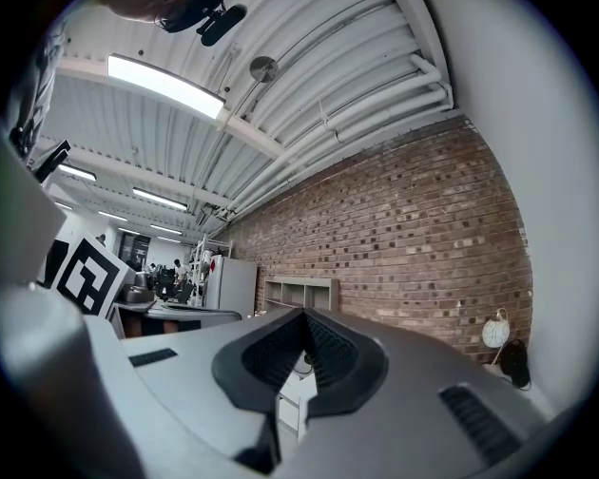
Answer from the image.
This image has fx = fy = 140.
A string stretched from the surface at (201,194) to the surface at (403,313) would measure 336.9 cm.
In the real scene, the surface at (299,200) and the surface at (387,152) are separated by 106.1 cm, point to point.
Of the surface at (357,200) and the surface at (299,200), the camera is closer to the surface at (357,200).
